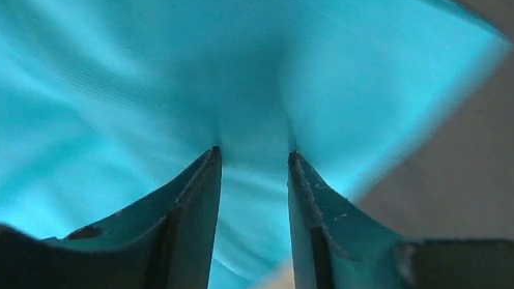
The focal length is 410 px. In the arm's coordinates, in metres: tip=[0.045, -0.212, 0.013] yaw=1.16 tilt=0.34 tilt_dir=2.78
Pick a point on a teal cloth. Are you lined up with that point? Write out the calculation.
Teal cloth: at (143, 13)
Spot straight below the gripper: (255, 150)
Offset right in the picture ≈ -0.033 m
Offset up in the picture ≈ 0.054 m
Picture right, in the arm's axes = (cos(yaw), sin(yaw)) = (cos(1.16), sin(1.16)) = (0.399, 0.917)
Picture up, in the arm's axes = (-sin(yaw), cos(yaw)) = (-0.917, 0.399)
Move = offset right × picture right + offset up × picture up = -0.033 × (0.399, 0.917) + 0.054 × (-0.917, 0.399) = (-0.063, -0.009) m
Goal = tip + move = (0.045, -0.212) + (-0.063, -0.009) = (-0.018, -0.221) m
Distance to move = √((-0.063)² + (-0.009)²) = 0.064 m
Lined up (within 0.02 m)? 0.064 ≥ 0.02, so no
